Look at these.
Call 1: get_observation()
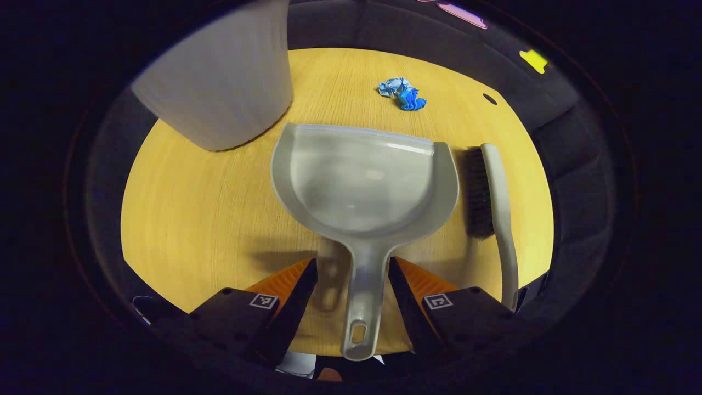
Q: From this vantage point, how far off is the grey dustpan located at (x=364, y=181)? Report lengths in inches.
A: 7.5 inches
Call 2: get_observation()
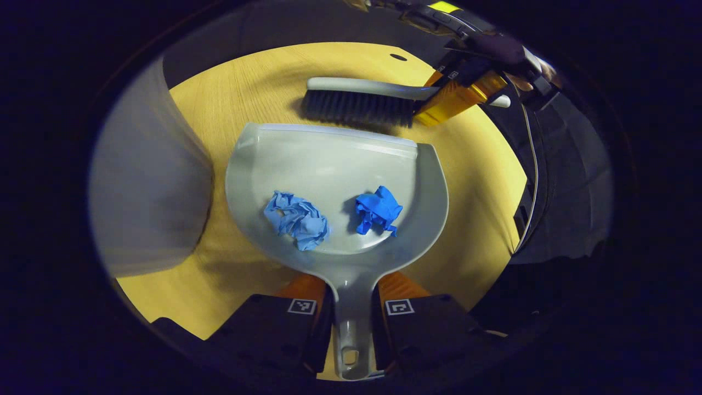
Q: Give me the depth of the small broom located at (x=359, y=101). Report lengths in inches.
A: 6.1 inches
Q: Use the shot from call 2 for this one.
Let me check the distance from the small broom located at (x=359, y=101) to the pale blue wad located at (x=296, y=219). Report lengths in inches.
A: 5.7 inches
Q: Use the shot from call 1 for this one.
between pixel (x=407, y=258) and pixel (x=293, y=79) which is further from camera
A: Pixel (x=293, y=79)
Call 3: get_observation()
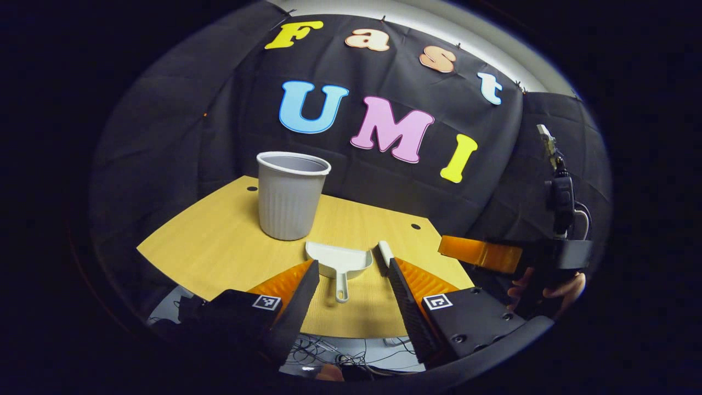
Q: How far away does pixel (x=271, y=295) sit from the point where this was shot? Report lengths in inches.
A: 3.1 inches
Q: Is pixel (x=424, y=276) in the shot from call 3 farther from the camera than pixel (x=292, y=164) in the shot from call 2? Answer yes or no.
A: No
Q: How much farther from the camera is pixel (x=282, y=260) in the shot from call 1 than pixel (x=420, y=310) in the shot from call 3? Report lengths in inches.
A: 4.1 inches
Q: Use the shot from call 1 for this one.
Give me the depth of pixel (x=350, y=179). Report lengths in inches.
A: 7.5 inches
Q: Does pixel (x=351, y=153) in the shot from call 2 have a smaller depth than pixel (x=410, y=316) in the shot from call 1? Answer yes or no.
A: No
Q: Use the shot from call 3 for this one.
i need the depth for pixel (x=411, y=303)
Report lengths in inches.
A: 2.9 inches
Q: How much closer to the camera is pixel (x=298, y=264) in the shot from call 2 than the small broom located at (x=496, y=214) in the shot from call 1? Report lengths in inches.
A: 1.3 inches
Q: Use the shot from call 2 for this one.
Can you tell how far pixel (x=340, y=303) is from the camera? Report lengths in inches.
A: 3.8 inches
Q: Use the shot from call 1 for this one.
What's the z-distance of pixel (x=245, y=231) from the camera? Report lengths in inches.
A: 6.9 inches
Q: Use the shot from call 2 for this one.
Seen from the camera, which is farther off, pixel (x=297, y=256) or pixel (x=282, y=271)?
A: Pixel (x=282, y=271)
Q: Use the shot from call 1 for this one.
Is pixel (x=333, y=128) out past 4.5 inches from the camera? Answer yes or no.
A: Yes
